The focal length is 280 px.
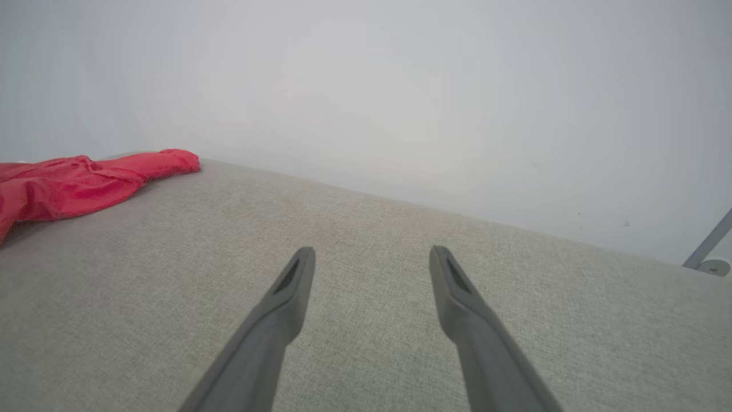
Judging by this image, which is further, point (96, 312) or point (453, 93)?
point (453, 93)

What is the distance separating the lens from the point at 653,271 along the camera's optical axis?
26.6cm

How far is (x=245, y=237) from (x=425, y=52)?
33.9 centimetres

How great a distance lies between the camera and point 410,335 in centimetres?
20.1

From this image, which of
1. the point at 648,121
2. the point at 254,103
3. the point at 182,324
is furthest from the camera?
the point at 254,103

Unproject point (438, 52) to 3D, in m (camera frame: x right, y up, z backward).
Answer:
(0.101, 0.211, -0.390)

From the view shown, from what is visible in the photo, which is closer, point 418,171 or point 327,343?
point 327,343

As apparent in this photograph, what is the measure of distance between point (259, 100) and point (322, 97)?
5.23 inches

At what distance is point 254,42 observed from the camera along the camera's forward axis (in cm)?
47.2

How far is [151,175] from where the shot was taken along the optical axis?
1.239ft

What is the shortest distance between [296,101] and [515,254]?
419 mm

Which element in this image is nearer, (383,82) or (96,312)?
(96,312)

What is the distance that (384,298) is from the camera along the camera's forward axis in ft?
0.742

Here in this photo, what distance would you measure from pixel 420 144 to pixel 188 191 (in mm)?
345

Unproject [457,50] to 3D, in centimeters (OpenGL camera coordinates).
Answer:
(12.5, 21.0, -38.2)

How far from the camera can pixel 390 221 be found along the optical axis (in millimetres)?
321

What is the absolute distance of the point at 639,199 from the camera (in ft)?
1.293

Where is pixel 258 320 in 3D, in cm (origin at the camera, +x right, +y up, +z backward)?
(-2.9, -3.2, -7.8)

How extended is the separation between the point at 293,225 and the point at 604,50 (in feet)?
1.379

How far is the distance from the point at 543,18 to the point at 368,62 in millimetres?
230

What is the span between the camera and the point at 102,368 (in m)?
0.184

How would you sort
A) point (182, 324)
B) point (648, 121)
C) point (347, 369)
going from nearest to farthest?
point (347, 369) → point (182, 324) → point (648, 121)

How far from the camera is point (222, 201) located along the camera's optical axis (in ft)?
1.151
